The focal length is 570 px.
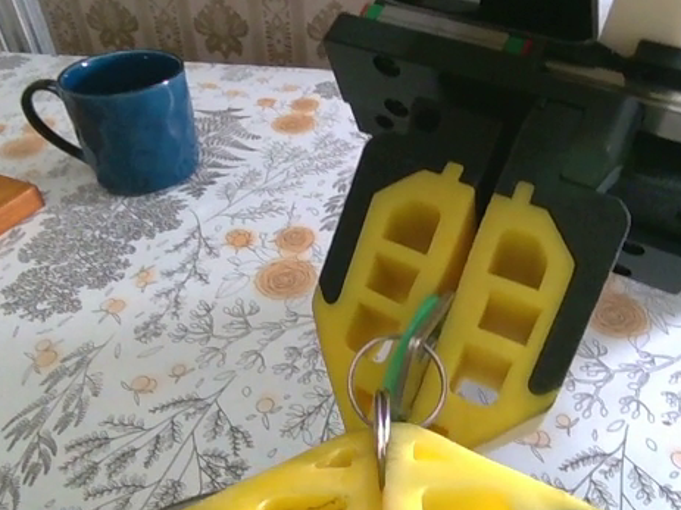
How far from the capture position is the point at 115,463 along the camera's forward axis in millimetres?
274

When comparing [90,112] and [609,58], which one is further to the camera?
[90,112]

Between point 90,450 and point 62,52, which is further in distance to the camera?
point 62,52

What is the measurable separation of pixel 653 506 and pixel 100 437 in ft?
0.847

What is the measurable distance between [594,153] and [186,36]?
0.694 meters

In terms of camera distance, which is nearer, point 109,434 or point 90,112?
point 109,434

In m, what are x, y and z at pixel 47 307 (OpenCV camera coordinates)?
(-0.177, 0.032, 0.357)

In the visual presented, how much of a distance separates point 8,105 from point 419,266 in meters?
0.609

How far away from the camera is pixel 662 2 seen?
102 mm

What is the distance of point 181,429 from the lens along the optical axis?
28.6cm

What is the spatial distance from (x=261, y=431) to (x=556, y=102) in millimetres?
224

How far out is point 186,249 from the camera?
1.304ft

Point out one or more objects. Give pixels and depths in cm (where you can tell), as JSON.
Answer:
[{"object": "green key", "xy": [411, 337], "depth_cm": 11.3}, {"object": "keyring", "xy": [381, 412]}]

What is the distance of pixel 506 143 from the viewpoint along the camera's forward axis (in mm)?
122

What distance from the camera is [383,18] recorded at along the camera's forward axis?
130 millimetres

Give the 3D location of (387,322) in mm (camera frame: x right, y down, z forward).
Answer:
(10, 14, 119)

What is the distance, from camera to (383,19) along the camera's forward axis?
0.427 feet

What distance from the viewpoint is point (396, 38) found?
0.125m
